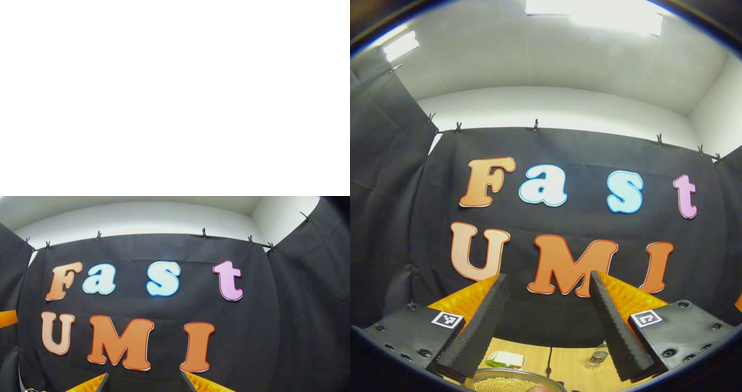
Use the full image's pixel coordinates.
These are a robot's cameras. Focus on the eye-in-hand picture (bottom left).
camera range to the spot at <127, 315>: 62.8 cm
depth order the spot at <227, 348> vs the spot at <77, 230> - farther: the spot at <77, 230>
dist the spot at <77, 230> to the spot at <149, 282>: 146.3 cm
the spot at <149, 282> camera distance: 68.5 cm
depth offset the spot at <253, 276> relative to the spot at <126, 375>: 17.5 cm
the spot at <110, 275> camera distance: 69.5 cm
